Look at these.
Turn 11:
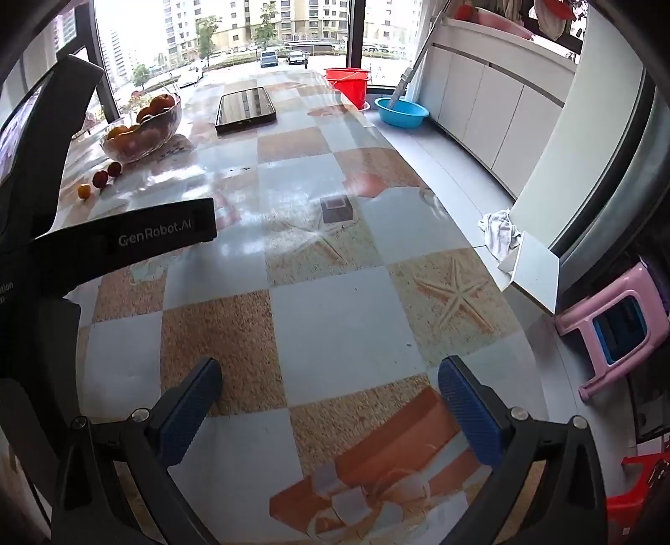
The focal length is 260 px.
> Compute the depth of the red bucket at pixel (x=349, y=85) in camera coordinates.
about 46.8 inches
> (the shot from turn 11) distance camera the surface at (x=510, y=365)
about 4.2 inches
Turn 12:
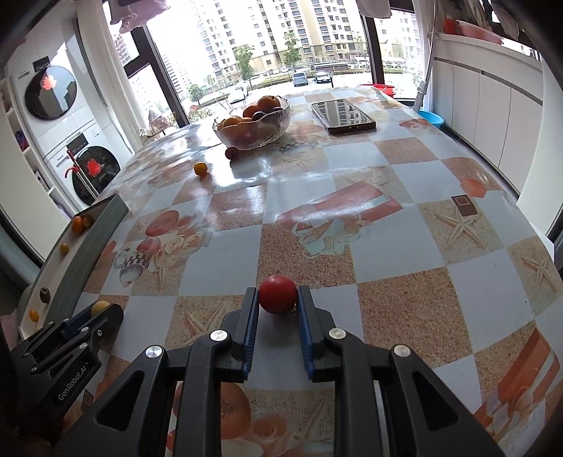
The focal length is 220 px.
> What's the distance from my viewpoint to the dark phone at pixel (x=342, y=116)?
about 11.3 inches
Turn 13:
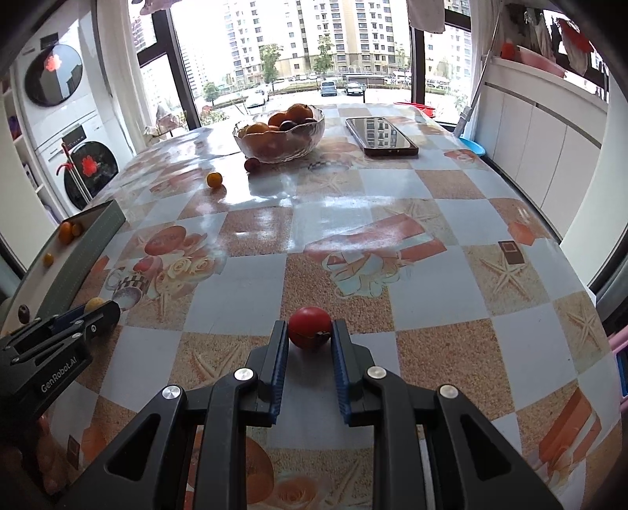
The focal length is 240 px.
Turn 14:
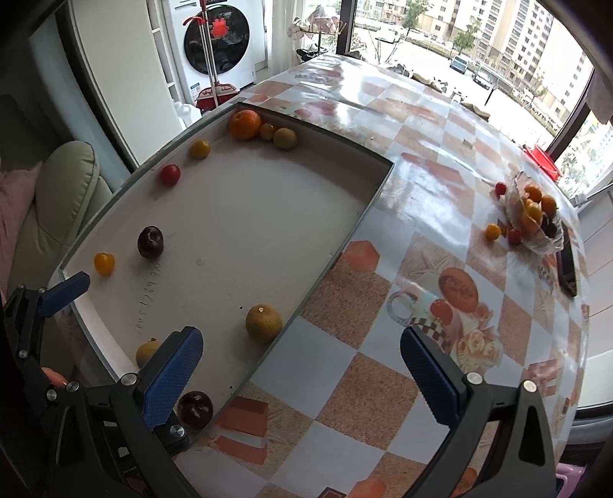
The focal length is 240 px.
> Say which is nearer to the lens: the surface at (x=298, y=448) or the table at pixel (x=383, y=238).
the surface at (x=298, y=448)
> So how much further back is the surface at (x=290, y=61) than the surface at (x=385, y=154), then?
about 39.5 inches
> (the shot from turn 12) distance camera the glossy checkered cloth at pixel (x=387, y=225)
about 5.8 inches
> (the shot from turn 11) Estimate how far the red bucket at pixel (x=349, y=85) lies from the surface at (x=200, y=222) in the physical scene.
about 63.5 inches
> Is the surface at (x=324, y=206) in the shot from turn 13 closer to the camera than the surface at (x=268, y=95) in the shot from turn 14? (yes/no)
yes
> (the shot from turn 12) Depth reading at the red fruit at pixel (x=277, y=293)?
about 4.4 inches
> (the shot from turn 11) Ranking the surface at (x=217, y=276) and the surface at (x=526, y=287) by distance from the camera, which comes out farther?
the surface at (x=526, y=287)
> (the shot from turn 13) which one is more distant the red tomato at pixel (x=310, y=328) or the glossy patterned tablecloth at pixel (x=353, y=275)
the glossy patterned tablecloth
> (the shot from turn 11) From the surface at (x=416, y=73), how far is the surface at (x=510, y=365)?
about 76.8 inches
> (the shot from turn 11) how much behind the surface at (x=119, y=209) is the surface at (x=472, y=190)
about 35.1 inches
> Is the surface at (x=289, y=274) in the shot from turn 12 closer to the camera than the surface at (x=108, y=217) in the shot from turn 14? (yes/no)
yes
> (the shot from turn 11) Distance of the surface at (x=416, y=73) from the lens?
about 48.6 inches
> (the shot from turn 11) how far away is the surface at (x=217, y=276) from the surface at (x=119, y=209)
about 6.2 inches
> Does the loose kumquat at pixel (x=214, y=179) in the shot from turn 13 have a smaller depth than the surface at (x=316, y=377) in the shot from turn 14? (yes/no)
no
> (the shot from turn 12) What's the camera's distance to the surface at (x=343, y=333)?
about 3.0 inches
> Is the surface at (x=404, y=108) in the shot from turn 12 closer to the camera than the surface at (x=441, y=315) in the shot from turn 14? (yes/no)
no
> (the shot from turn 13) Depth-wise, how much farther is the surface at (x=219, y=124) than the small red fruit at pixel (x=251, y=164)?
about 10.2 inches
